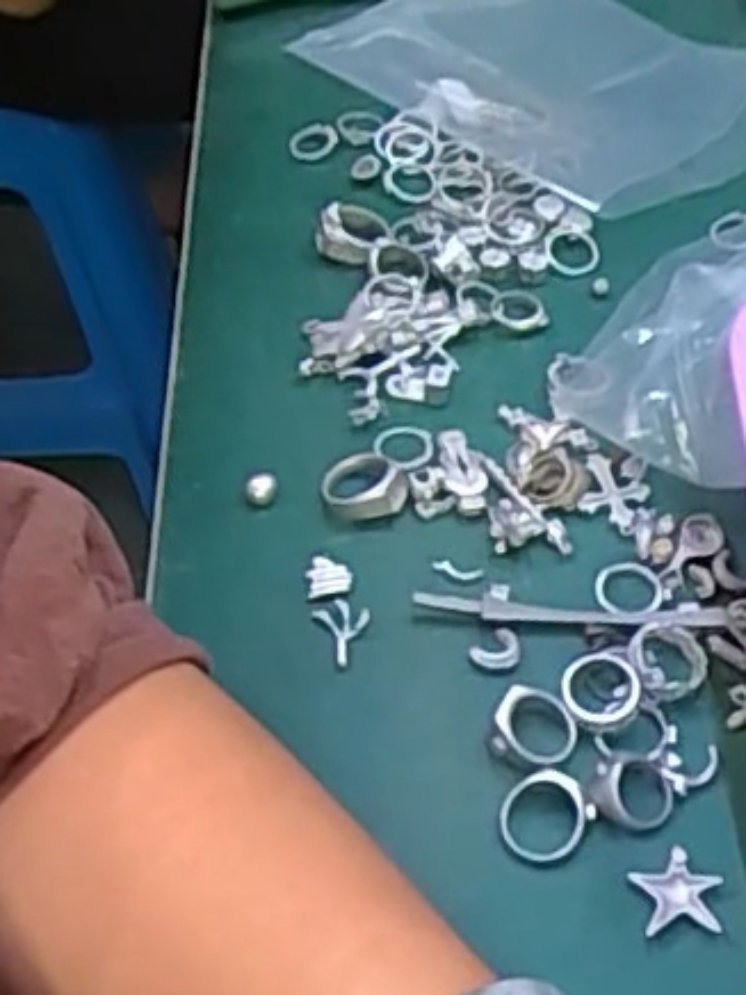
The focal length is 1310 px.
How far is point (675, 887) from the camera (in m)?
0.350
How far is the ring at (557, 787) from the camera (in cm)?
36.3
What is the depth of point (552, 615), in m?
0.407
